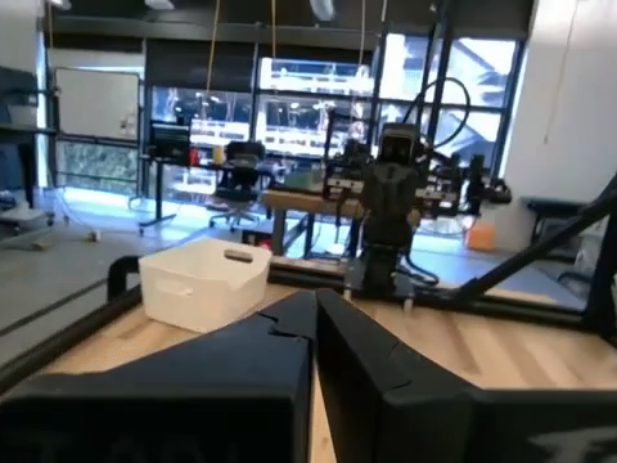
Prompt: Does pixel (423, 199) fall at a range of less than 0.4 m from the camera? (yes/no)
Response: No.

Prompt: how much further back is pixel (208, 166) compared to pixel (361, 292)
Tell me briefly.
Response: by 3.30 m

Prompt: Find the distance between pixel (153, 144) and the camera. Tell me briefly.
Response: Depth: 4.22 m.

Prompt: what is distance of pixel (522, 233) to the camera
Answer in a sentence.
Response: It's about 4.79 m away.

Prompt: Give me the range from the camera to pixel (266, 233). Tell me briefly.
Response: Around 2.71 m.

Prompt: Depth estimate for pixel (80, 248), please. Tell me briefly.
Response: Roughly 3.41 m from the viewpoint.

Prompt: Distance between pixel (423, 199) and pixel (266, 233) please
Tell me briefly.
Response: Roughly 2.16 m in a straight line.

